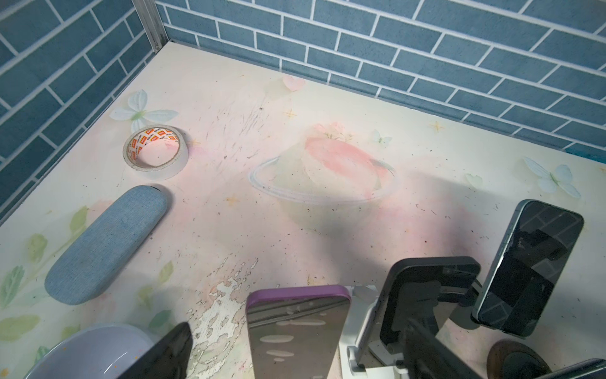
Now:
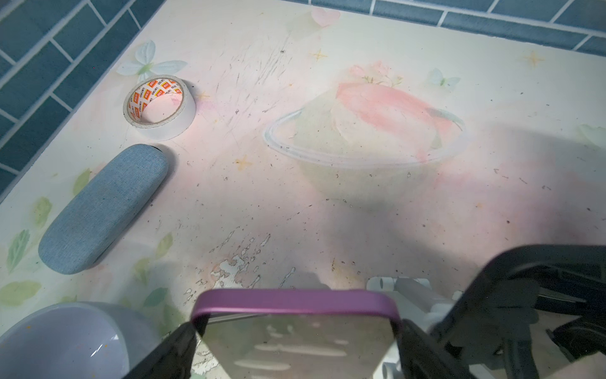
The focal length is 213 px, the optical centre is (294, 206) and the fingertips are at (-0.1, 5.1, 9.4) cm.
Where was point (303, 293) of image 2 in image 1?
[299, 289]
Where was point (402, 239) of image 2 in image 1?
[357, 257]
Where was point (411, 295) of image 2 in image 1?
[363, 296]
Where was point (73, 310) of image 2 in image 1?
[107, 330]
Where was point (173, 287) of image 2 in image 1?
[176, 308]
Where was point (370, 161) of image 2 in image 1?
[332, 199]
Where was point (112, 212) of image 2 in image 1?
[119, 246]
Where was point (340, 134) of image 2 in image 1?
[309, 177]
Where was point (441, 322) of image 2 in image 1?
[376, 305]
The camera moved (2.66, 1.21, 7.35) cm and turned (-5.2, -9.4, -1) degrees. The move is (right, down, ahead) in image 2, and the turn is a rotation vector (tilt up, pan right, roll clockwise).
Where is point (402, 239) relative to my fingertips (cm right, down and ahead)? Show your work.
Match in image 1: (357, 257)
Lens distortion: small
With the camera's turn undone = (357, 257) rotated by (5.2, 9.4, 1) degrees = (395, 241)
Shift in x = 395 - 402 = -7 px, too small to triangulate
Depth ≈ 24.4 cm
Right of the camera ≈ 12.4 cm
Down from the camera ≈ 3.6 cm
Offset = (right, down, depth) - fingertips = (12.4, 3.6, 24.4) - (-0.1, 5.1, 9.4) = (12.5, -1.5, 15.0) cm
Between the fingers? no
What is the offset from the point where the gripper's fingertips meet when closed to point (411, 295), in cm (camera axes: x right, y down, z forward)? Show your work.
Match in image 1: (363, 296)
Lens distortion: small, but non-square pixels can throw off triangulation
Depth ≈ 17.6 cm
Right of the camera ≈ 9.7 cm
Down from the camera ≈ 6.9 cm
Offset = (right, down, depth) - fingertips = (9.7, 6.9, 17.6) - (-0.1, 5.1, 9.4) = (9.8, 1.8, 8.2) cm
Between the fingers? no
